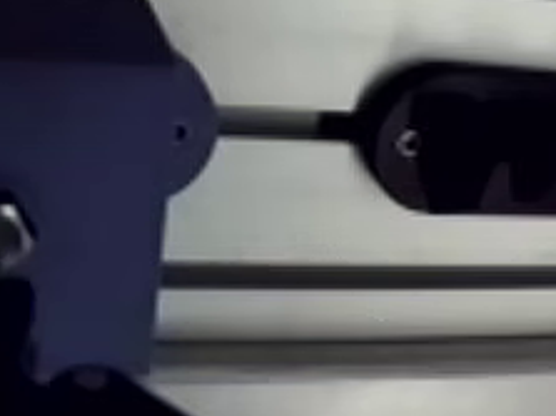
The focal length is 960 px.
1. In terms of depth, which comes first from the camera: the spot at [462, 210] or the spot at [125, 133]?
spot at [125, 133]
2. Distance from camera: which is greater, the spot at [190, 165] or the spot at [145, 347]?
spot at [190, 165]
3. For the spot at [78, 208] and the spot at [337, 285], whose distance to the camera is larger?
spot at [337, 285]
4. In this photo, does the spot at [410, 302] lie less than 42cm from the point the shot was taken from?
yep
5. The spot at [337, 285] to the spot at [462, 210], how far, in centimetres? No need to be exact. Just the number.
5
